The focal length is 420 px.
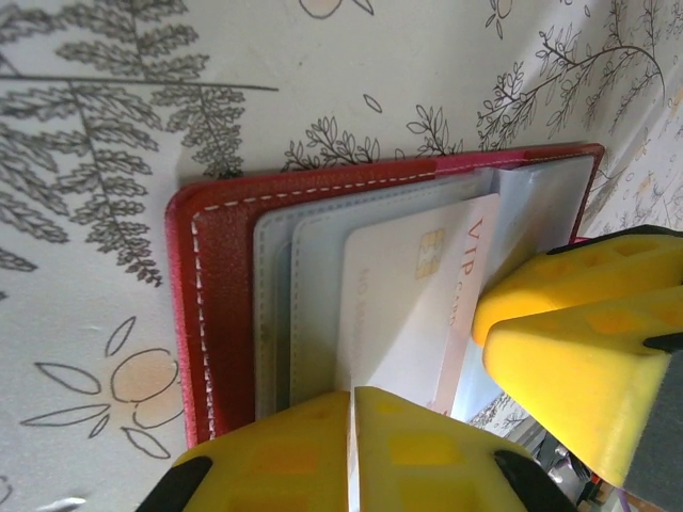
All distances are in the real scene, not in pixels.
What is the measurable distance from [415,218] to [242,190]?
4.1 cm

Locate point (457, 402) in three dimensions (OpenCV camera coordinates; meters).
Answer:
(0.039, 0.050, 0.143)

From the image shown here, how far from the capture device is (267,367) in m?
0.078

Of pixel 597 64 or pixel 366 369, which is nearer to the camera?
pixel 366 369

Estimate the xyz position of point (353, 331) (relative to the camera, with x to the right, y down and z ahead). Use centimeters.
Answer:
(0.2, 1.6, 8.9)

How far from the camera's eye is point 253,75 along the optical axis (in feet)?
0.199

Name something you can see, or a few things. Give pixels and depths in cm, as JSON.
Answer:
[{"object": "red card holder", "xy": [219, 288], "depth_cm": 6.6}]

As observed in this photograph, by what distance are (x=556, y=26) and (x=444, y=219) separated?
64 millimetres

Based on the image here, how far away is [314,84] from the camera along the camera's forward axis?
68mm

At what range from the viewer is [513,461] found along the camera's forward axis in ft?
0.197

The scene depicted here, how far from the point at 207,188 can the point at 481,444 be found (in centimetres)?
5.8

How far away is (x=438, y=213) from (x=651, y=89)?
15.6 centimetres

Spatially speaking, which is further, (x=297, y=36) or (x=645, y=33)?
(x=645, y=33)

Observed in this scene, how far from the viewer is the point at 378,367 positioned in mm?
101

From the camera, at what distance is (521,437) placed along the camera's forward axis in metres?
0.272

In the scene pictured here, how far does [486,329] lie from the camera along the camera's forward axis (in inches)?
5.02

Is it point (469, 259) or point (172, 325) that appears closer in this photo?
point (172, 325)

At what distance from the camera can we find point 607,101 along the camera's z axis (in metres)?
0.154
